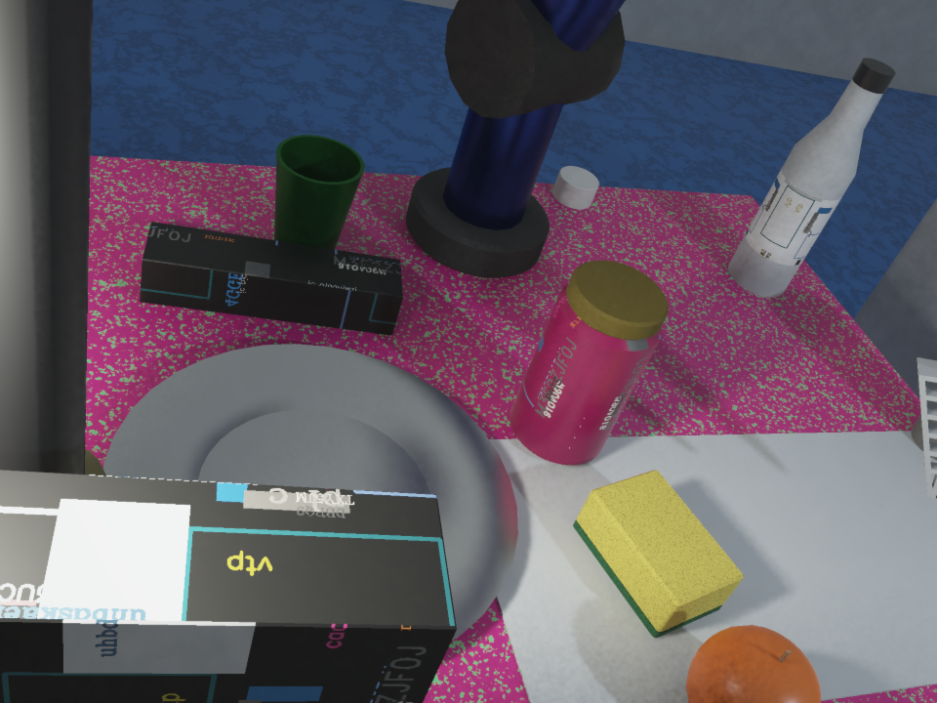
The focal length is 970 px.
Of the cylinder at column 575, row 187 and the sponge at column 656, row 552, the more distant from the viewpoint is the cylinder.
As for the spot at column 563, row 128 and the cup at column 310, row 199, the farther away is the spot at column 563, row 128.
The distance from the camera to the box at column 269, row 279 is 0.710 meters.
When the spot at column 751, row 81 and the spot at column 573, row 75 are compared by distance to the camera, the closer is the spot at column 573, row 75.
